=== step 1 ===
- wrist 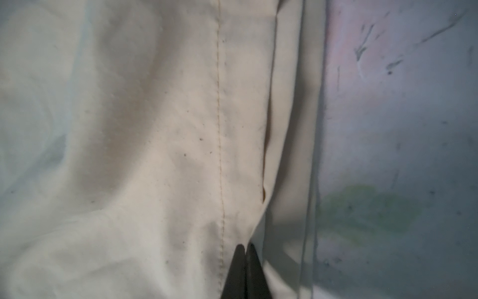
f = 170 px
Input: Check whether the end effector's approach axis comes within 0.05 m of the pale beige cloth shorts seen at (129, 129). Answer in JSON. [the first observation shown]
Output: {"result": false}
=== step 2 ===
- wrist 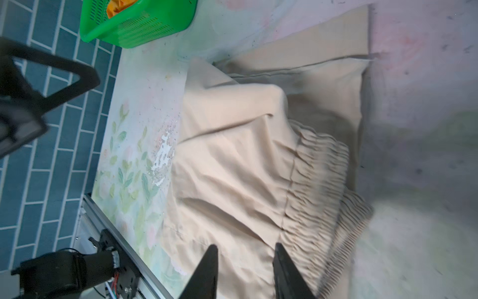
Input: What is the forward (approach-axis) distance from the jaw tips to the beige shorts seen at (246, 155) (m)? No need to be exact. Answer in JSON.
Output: {"result_m": 0.10}
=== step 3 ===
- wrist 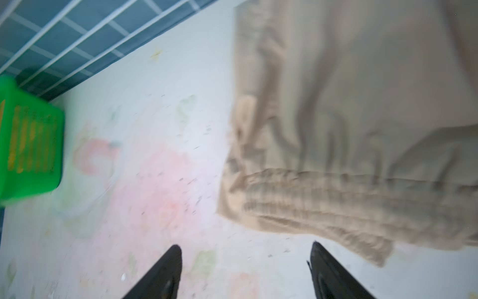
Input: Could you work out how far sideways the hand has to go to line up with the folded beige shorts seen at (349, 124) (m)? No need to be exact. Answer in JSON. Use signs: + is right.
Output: {"right_m": 0.09}
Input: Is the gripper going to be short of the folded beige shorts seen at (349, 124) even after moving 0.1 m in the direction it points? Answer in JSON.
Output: {"result": false}
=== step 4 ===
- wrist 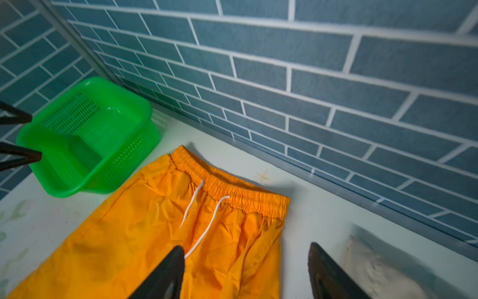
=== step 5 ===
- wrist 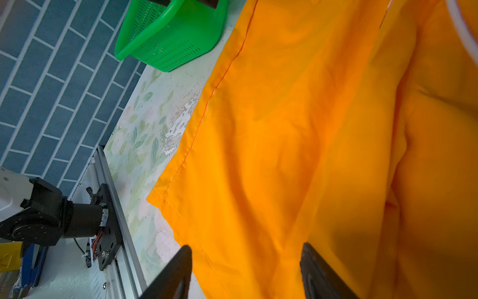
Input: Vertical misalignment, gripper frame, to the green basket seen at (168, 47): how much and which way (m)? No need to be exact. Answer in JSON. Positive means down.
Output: {"down_m": -0.12}
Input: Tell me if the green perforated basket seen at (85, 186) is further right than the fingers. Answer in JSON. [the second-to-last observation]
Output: {"result": false}
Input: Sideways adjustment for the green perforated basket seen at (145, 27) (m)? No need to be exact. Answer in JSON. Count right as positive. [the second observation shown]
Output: {"right_m": -0.20}
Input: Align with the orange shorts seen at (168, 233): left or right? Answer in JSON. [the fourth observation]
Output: {"result": "left"}
